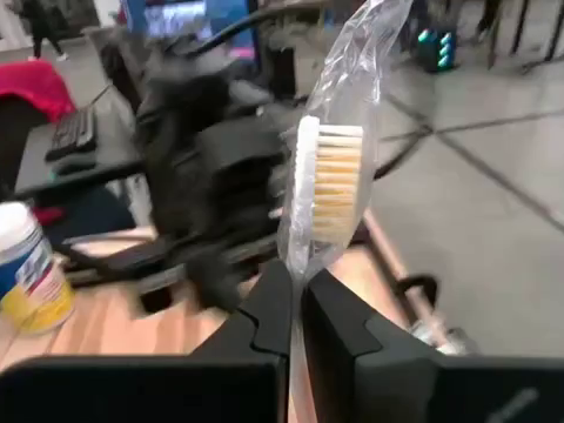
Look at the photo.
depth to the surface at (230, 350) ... 6.0 cm
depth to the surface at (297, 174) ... 9.0 cm
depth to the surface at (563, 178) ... 252.8 cm
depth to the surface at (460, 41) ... 484.5 cm
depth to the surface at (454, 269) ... 192.4 cm
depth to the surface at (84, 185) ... 103.7 cm
